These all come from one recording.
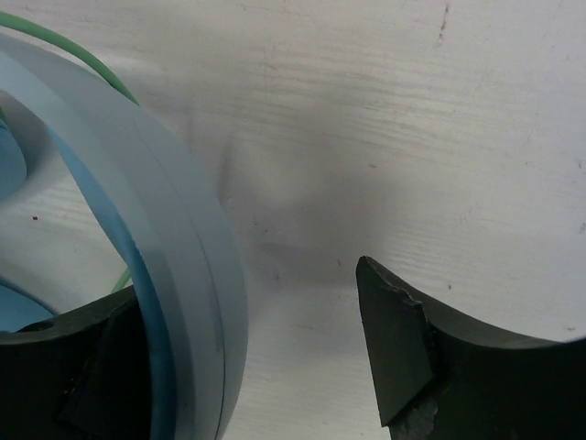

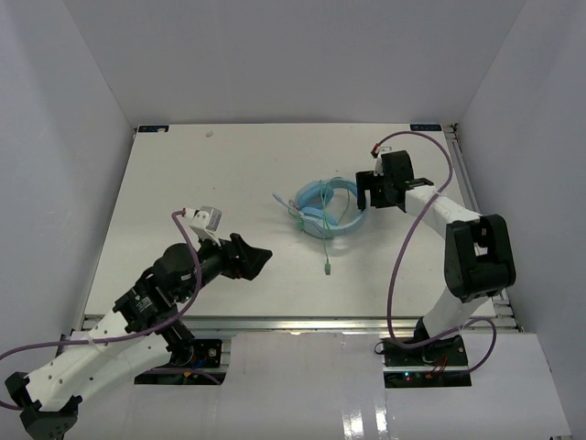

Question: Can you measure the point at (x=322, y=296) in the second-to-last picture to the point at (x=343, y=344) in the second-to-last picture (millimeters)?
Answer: 29 millimeters

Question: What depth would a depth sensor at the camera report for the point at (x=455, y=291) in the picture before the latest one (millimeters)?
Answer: 169 millimeters

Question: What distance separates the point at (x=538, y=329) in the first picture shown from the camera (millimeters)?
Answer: 171 millimeters

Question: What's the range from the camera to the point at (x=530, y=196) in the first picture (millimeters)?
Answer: 154 millimeters

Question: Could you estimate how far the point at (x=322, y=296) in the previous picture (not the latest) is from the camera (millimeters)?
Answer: 176 millimeters

